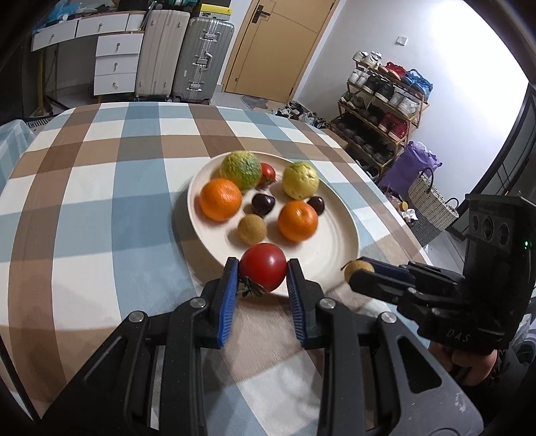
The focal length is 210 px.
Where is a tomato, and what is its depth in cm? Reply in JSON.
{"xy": [263, 270], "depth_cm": 11.2}
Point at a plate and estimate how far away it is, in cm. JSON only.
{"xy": [338, 248], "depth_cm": 23.4}
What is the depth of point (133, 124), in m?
0.274
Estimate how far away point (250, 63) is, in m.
1.817
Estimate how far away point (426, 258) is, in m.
0.318
